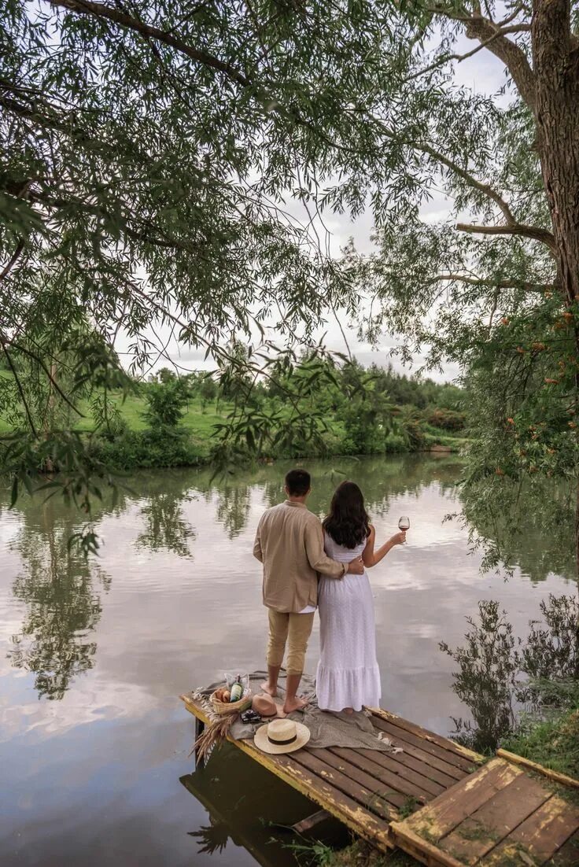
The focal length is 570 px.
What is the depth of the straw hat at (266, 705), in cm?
427.3
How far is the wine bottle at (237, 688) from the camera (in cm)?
439.5
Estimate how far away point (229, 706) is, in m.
4.262
